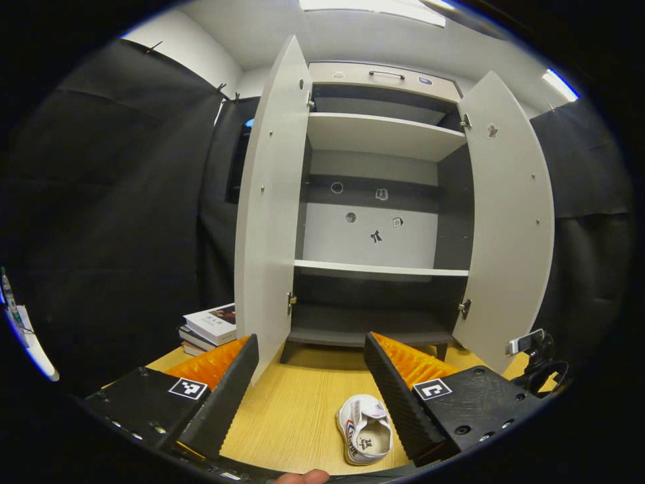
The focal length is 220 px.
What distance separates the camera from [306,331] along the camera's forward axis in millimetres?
450

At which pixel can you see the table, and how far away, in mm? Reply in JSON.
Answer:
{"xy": [300, 404], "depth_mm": 303}

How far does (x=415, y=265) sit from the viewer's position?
0.668m

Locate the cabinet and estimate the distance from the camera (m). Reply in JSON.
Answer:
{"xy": [383, 134], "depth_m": 0.511}

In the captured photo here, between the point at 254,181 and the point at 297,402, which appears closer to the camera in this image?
the point at 254,181

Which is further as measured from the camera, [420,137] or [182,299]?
[182,299]

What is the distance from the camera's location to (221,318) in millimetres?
496

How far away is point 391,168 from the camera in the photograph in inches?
26.20

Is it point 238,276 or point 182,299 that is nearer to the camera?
point 238,276

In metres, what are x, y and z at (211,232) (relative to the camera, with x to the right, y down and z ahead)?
(-0.471, -0.046, 0.825)

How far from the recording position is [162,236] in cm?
66.8

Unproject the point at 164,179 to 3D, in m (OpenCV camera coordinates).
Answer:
(-0.621, -0.287, 0.648)

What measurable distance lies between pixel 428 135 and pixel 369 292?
0.554 meters

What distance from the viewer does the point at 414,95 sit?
43.5 cm

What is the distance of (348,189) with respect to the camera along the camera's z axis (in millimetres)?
676

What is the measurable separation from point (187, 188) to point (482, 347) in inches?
44.37

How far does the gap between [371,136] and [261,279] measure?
52.9 centimetres

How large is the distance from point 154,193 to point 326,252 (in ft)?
2.305

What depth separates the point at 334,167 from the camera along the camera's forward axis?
676mm
